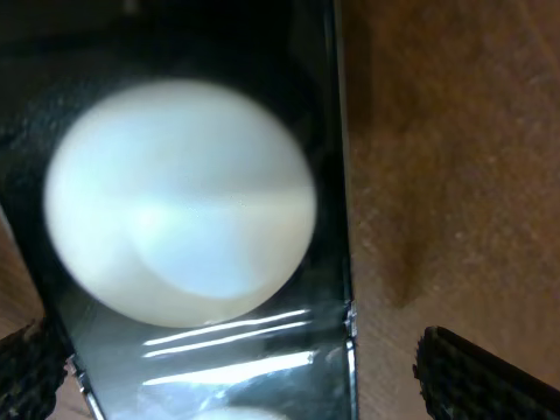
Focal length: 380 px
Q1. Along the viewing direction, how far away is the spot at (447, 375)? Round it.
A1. Roughly 4 inches.

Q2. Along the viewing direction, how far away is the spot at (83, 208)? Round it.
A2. Roughly 3 inches.

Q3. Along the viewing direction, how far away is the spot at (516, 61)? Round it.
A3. Roughly 4 inches.

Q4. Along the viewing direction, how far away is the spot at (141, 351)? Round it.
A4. Roughly 4 inches.

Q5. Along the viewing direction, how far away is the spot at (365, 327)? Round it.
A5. Roughly 4 inches.

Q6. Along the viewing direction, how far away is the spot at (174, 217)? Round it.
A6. Roughly 3 inches.

